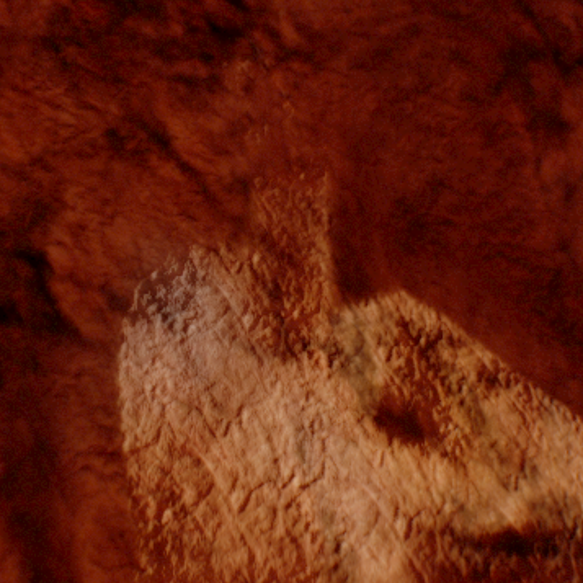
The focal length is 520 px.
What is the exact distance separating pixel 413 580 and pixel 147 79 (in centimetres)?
317

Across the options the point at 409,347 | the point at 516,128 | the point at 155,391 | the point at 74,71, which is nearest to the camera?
the point at 155,391

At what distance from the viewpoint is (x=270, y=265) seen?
327 centimetres

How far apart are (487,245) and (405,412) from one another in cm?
147

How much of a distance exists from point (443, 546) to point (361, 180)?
7.17 feet

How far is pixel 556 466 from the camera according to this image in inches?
143

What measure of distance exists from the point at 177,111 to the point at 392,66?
5.42 feet

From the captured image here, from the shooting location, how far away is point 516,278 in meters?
4.07

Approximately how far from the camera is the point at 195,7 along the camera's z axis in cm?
335

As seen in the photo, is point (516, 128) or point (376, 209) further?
point (516, 128)

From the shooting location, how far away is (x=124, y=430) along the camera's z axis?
2.67m

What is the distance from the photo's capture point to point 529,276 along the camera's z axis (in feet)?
13.4

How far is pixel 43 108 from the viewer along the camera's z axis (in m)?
2.81

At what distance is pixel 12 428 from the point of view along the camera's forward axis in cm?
244

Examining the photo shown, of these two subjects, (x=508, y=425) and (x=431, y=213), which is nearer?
(x=508, y=425)

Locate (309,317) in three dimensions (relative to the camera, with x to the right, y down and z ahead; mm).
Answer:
(89, 137, 3291)

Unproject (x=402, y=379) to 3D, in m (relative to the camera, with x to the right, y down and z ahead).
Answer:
(0.64, 0.50, 3.40)

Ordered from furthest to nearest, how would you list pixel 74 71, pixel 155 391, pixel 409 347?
pixel 409 347
pixel 74 71
pixel 155 391

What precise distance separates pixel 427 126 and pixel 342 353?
1.81 m

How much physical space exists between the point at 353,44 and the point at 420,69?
0.53 meters

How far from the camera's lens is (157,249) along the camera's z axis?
9.77 ft

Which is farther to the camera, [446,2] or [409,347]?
[446,2]

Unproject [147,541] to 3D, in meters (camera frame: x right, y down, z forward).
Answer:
(-0.70, 1.16, 2.61)
